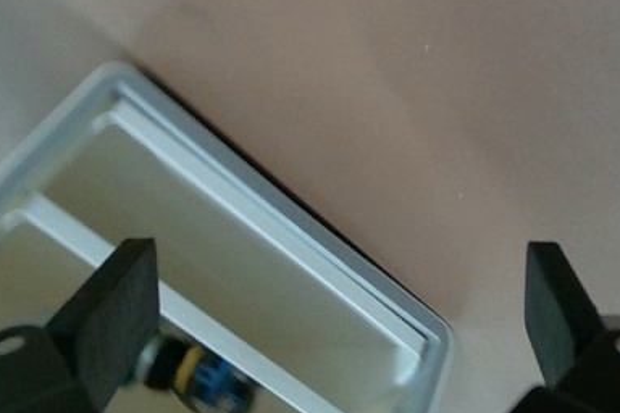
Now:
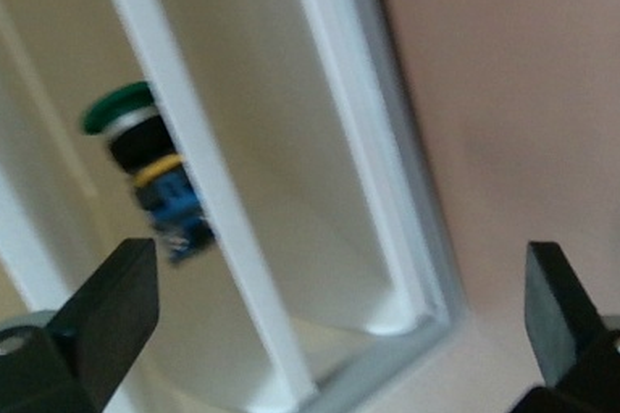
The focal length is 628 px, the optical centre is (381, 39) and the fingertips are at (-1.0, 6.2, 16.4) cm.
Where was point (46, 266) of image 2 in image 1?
out of view
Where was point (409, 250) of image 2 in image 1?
[382, 310]
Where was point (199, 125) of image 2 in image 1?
[198, 313]
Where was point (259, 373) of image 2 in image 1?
out of view
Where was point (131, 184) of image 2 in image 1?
[175, 394]
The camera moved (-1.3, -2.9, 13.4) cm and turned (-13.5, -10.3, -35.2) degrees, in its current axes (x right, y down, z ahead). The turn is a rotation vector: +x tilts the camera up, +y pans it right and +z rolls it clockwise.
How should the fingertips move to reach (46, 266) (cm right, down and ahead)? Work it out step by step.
Same point in image 1: out of view, so can't triangulate
Depth ≈ 21.2 cm
Right of the camera ≈ -11.5 cm
Down from the camera ≈ 7.8 cm
Offset = (right, down, depth) - fingertips = (-11.5, 7.8, 21.2) - (-1.0, 6.2, 16.4) = (-10.5, 1.6, 4.8) cm
Would closing now pinch that exact spot? no
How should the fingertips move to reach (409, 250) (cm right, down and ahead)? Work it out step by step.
Same point in image 1: (382, 310)
Lens distortion: small
Corrected for the turn = (382, 310) rotated by (13.5, 10.3, 35.2) degrees = (381, 143)
Shift in y = 143 - 250 = -107 px
Pixels from centre = 143 - 39 = 104 px
Depth = (focal length · move down - pixels from centre · move ahead) / shift = (628 · (-2.9) - 104 · 13.4) / (-107) = (-1821.2 - 1393.6) / (-107) = -3214.8 / (-107) = 30.0 cm
Right of the camera = (x - centre x) · depth / focal length = (409 - 381) · 30.0 / 628 = 1.3 cm
Down from the camera = (y - centre y) · depth / focal length = (250 - 39) · 30.0 / 628 = 10.1 cm
Offset = (right, down, depth) - fingertips = (1.3, 10.1, 30.0) - (-1.0, 6.2, 16.4) = (2.3, 3.9, 13.6) cm
Would closing now pinch that exact spot? no
